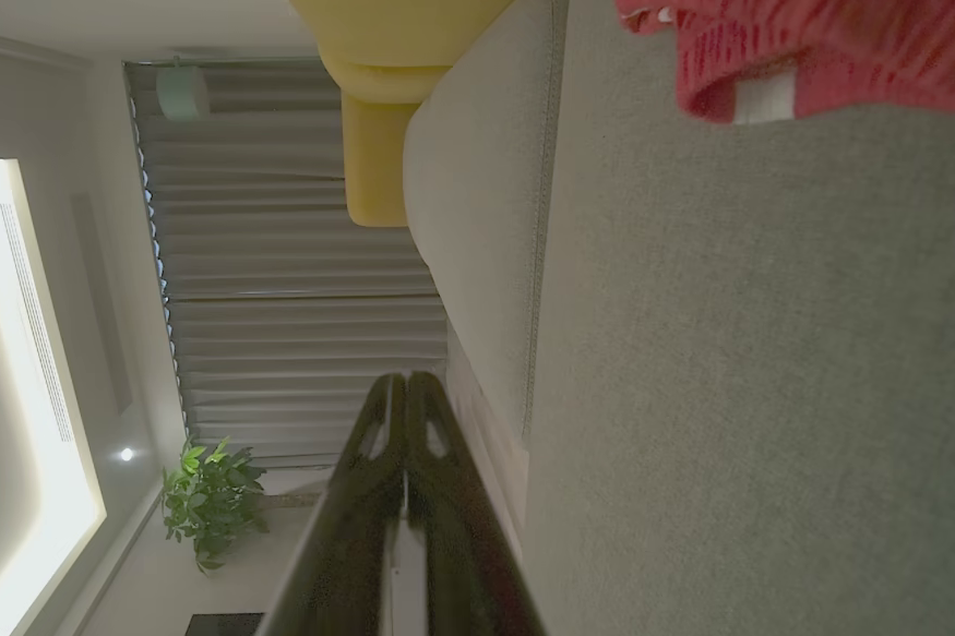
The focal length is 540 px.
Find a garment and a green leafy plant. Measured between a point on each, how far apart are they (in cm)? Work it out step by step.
Garment: at (825, 8), depth ≈ 8.8 cm
Green leafy plant: at (210, 500), depth ≈ 346.4 cm
Difference across the image ≈ 167.9 cm
Depth difference = 346.4 − 8.8 = 337.6 cm
Distance = √(difference across the image² + depth difference²) = √(167.9² + 337.6²) = 377.0 cm
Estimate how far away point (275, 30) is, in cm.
244.6
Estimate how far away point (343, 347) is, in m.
4.047
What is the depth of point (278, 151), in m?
3.527
